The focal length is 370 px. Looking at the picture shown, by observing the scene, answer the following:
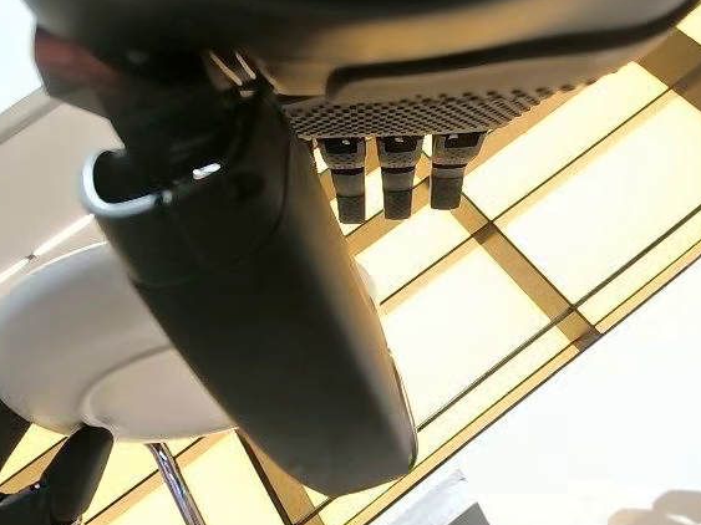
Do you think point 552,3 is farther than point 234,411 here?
No

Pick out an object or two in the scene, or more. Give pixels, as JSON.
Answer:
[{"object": "plate", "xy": [82, 351]}]

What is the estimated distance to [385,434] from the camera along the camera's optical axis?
8.4 centimetres

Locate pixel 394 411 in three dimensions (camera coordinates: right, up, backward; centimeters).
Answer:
(1.0, -3.4, -8.4)

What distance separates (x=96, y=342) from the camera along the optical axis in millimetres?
200

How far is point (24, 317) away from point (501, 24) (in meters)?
0.234

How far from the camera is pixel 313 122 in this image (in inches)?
3.00

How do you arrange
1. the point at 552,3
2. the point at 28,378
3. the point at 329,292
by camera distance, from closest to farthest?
the point at 552,3, the point at 329,292, the point at 28,378

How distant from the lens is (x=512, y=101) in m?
0.065

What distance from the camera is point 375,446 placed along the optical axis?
85 mm

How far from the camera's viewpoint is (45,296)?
186 mm

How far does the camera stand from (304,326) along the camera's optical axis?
2.48 inches

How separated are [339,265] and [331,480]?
58 millimetres

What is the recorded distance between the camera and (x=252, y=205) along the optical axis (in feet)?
0.171

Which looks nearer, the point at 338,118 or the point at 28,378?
the point at 338,118

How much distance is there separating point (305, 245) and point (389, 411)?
4.6 cm

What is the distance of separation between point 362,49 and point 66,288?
0.644 ft

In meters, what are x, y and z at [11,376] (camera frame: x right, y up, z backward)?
(-0.177, -0.060, -0.202)
